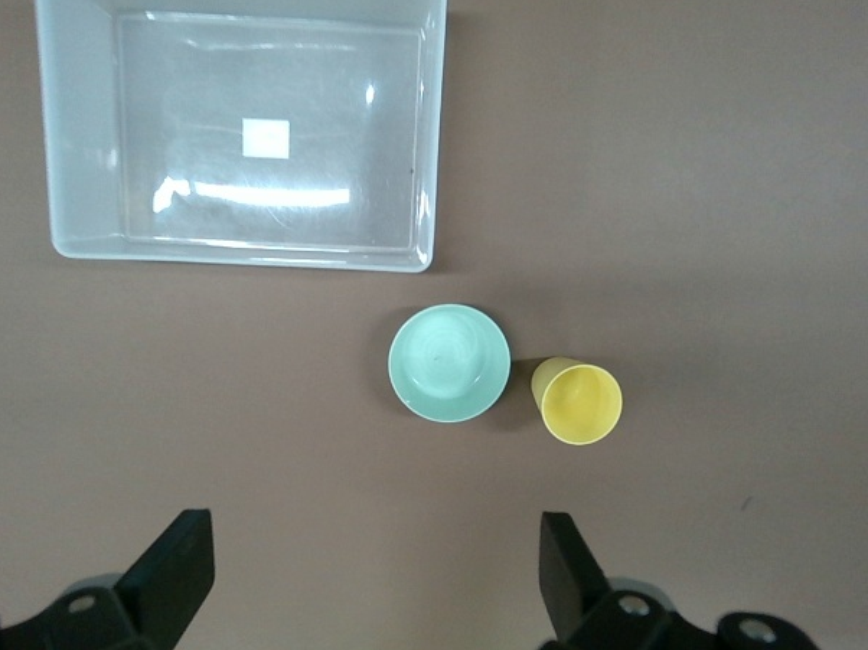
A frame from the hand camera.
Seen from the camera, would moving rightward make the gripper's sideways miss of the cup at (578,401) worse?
No
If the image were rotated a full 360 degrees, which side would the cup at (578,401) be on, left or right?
Right
